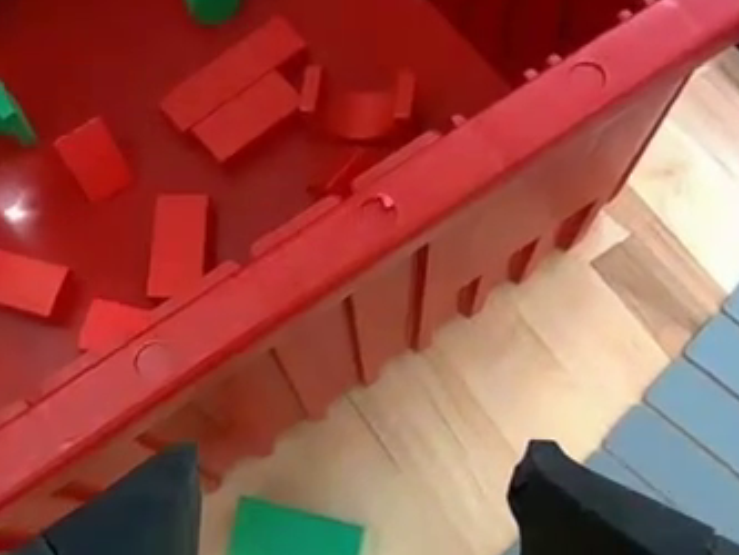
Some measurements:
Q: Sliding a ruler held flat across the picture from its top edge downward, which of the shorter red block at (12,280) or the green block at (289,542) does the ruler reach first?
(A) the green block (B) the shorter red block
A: (B)
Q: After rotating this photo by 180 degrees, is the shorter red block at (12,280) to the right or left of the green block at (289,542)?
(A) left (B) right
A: (B)
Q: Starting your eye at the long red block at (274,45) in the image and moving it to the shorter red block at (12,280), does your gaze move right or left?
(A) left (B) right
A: (A)
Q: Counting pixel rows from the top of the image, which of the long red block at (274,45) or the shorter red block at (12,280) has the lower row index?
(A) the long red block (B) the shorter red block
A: (A)
